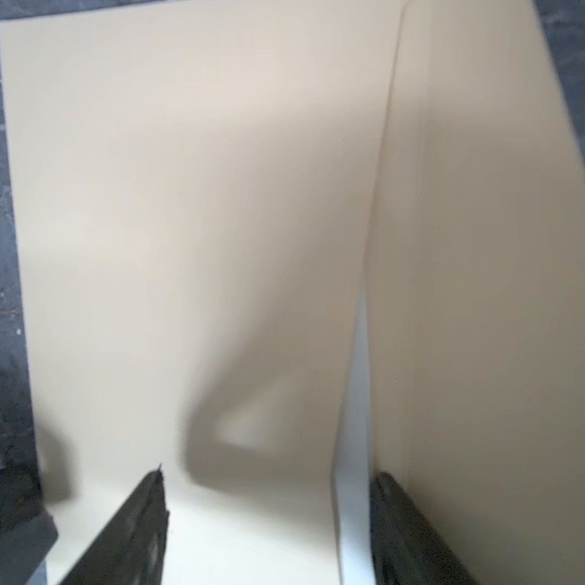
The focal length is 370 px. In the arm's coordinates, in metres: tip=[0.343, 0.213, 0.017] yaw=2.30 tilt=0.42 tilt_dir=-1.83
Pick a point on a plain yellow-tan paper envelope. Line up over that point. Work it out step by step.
Plain yellow-tan paper envelope: at (189, 202)
Where the gripper would land: (269, 471)
Gap right in the picture ≈ -0.022 m
Gap up in the picture ≈ 0.067 m
Picture right, in the arm's axes = (cos(yaw), sin(yaw)) = (cos(2.30), sin(2.30)) = (-0.666, 0.746)
Picture up, in the arm's axes = (-sin(yaw), cos(yaw)) = (-0.746, -0.666)
Move = gap right × picture right + gap up × picture up = -0.022 × (-0.666, 0.746) + 0.067 × (-0.746, -0.666) = (-0.035, -0.061) m
Target = tip + move = (0.343, 0.213) + (-0.035, -0.061) = (0.308, 0.152) m
Distance to move = √((-0.035)² + (-0.061)²) = 0.070 m
Lined up to begin with (within 0.02 m)? 0.070 ≥ 0.02, so no
